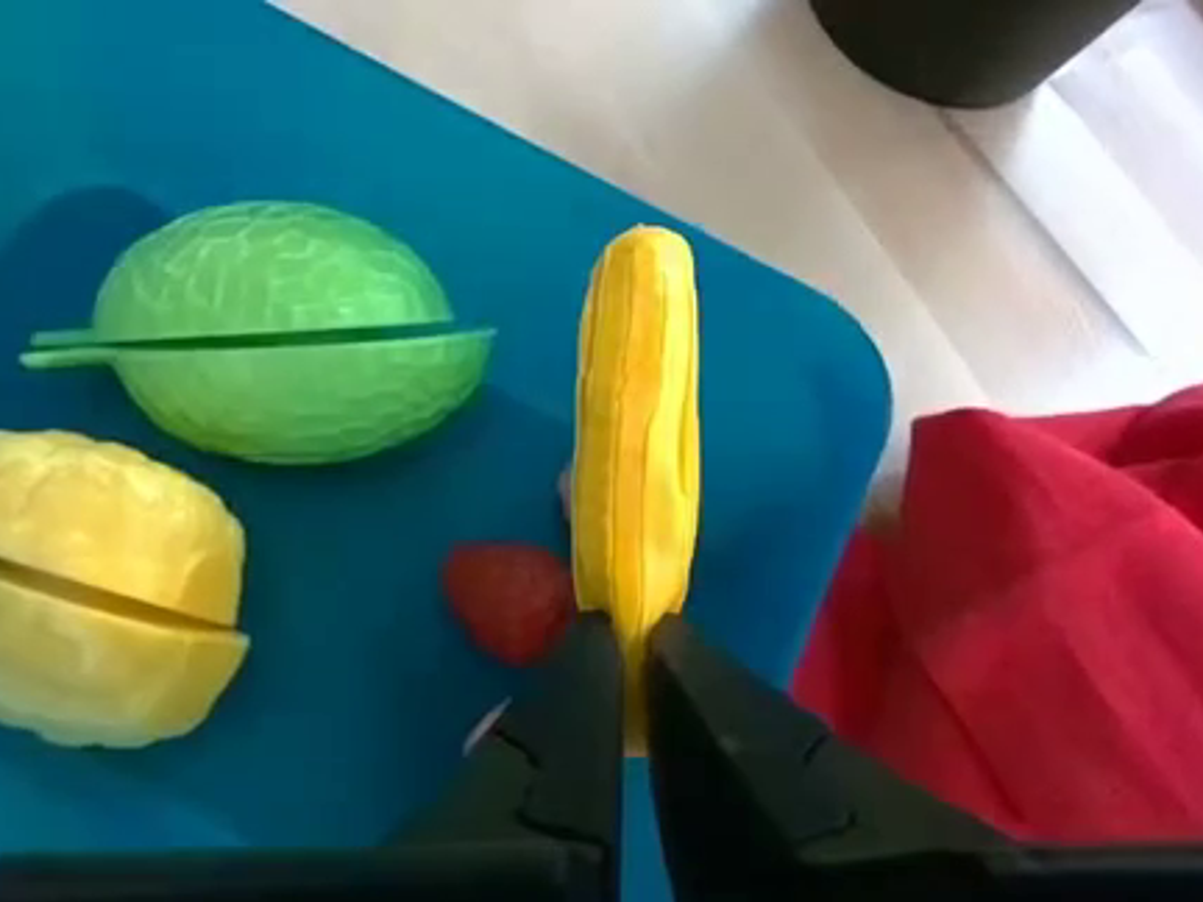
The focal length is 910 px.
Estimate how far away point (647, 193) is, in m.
0.235
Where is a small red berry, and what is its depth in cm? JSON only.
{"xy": [510, 602], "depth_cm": 17.4}
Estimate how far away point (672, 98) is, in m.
0.249
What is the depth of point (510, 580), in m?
0.175
